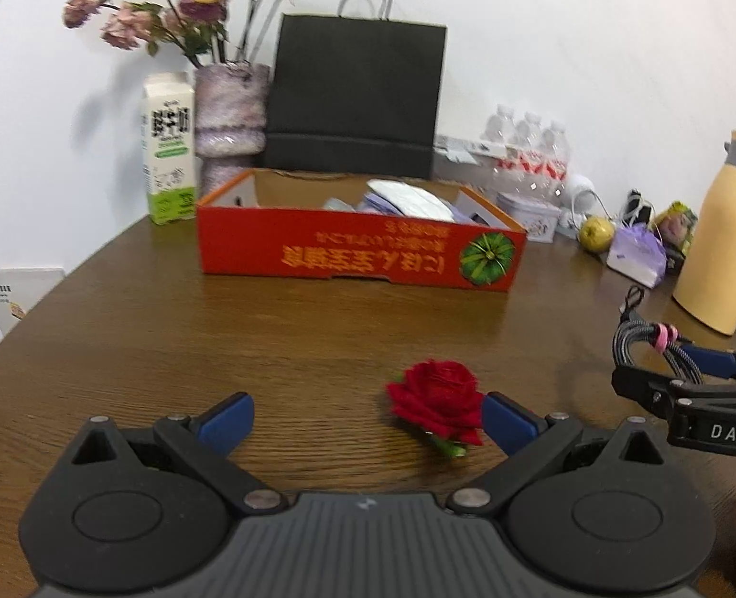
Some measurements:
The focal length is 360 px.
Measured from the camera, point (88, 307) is 26 cm away.
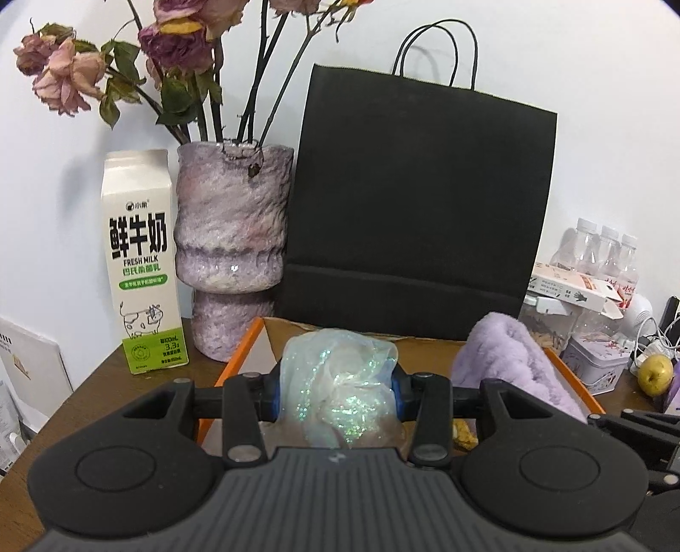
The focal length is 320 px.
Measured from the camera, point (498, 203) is 27 cm away.
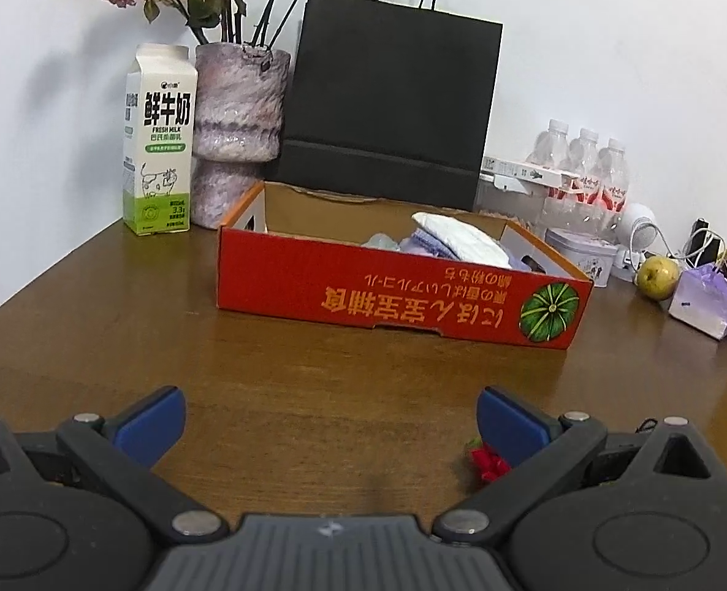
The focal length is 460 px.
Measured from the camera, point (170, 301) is 37 cm away.
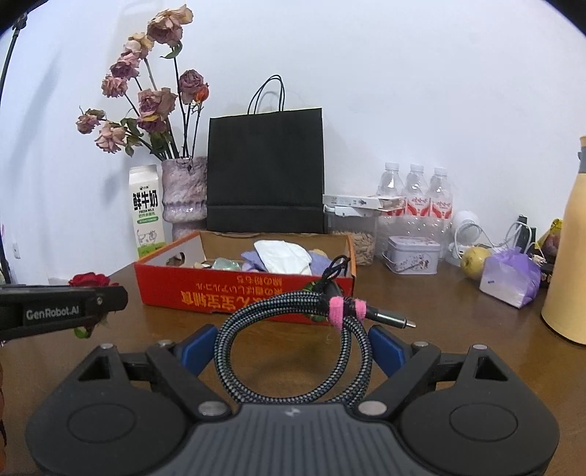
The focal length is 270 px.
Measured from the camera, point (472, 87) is 48 cm away.
